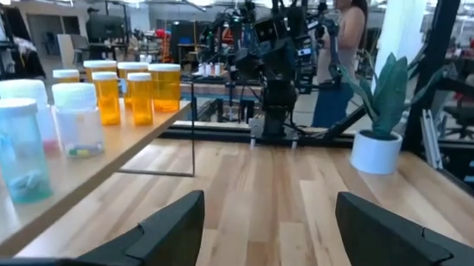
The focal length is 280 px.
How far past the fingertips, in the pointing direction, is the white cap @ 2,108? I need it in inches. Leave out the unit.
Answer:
2.1
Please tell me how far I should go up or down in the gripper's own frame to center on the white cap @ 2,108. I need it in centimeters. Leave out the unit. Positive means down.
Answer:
-2.9
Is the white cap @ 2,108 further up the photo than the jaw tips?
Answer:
yes
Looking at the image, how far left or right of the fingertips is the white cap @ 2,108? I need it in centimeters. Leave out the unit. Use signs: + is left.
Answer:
14.7
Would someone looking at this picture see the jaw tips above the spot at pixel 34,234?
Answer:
yes
